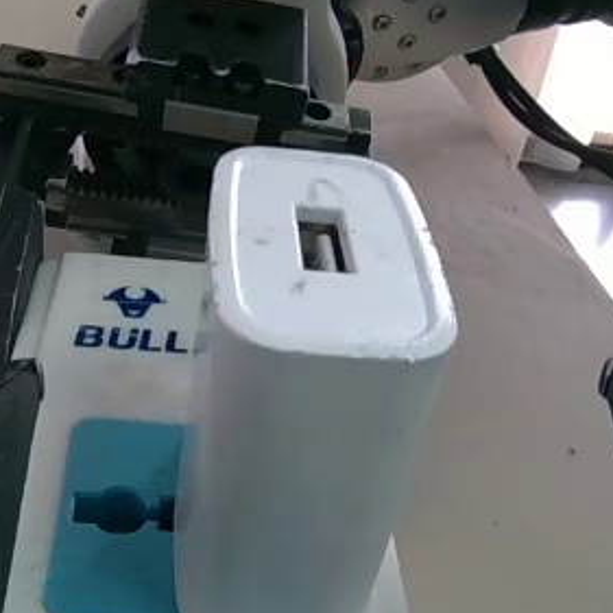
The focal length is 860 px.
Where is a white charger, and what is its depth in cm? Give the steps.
Pixel: (306, 391)
Endpoints: (201, 391), (424, 418)
Span in pixels = sqrt((424 - 201)^2 + (418 - 391)^2) = 225 px
True span: about 2.3 cm
Distance from the camera = focal length * true span / span in pixels = 860 * 2.3 / 225 = 8.8 cm
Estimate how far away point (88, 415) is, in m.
0.140
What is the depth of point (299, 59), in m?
0.178
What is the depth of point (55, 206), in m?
0.204
